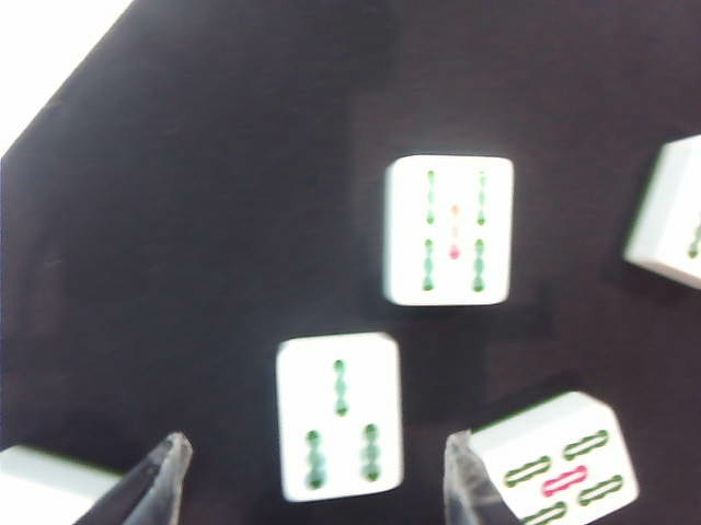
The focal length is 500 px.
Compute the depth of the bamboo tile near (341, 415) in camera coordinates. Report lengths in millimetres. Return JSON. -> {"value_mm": 143}
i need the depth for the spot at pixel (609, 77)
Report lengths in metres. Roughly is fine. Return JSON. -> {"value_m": 0.17}
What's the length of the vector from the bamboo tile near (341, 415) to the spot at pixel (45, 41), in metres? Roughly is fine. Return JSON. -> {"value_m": 0.15}
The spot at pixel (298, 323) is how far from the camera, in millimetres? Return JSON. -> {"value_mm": 163}
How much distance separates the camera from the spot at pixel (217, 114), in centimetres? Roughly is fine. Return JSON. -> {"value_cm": 16}
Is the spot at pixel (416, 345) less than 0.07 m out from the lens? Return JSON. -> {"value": false}
